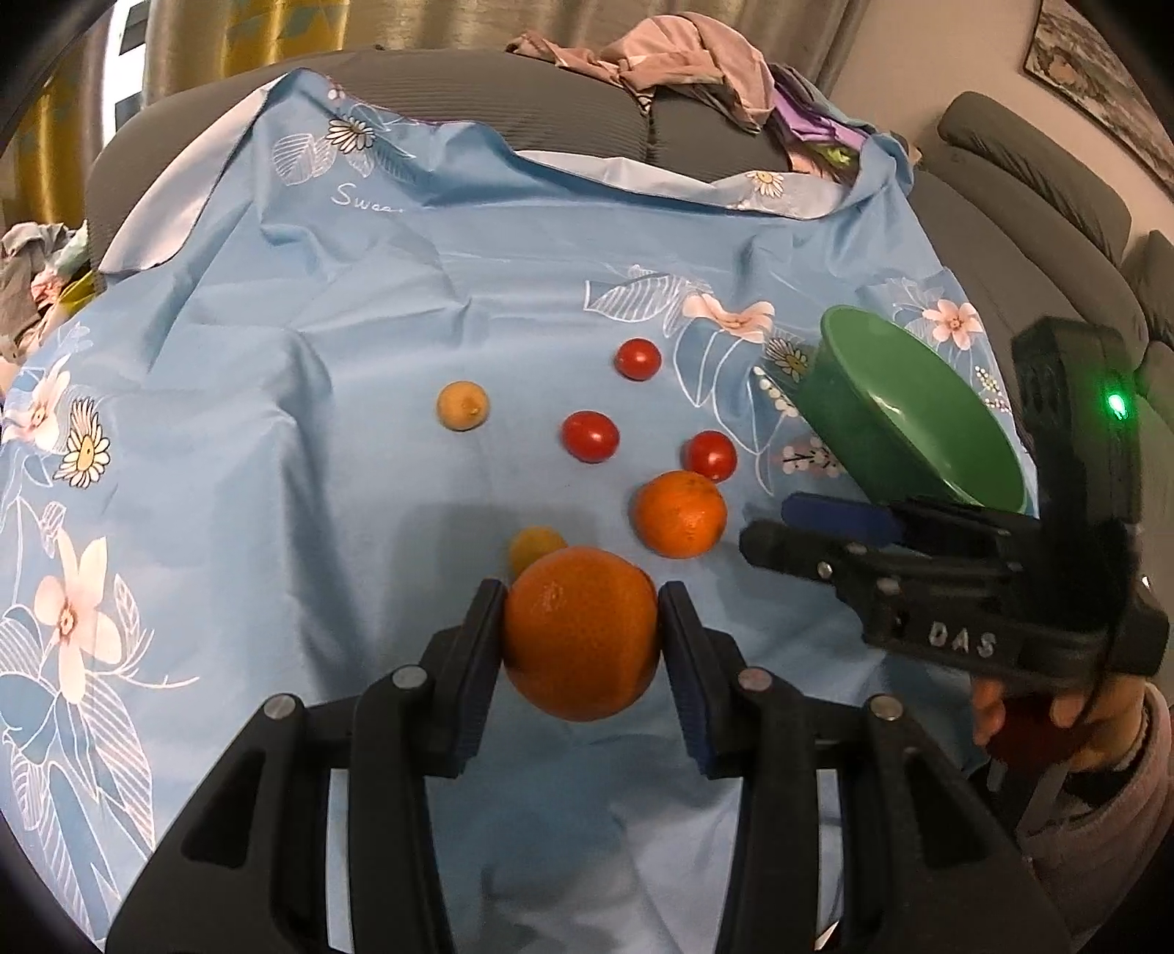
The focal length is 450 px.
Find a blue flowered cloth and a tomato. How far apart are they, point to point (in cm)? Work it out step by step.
Blue flowered cloth: pixel (242, 508), depth ≈ 15.1 cm
Tomato: pixel (588, 432), depth ≈ 22.6 cm
Offset in the image plane ≈ 15.3 cm
Depth offset = 22.6 - 15.1 = 7.5 cm
Total distance = √(offset in the image plane² + depth offset²) = √(15.3² + 7.5²) = 17.0 cm
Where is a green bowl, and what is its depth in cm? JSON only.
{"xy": [907, 459], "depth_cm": 19.3}
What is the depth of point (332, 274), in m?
0.277
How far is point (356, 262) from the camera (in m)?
0.264
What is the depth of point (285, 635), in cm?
12.2
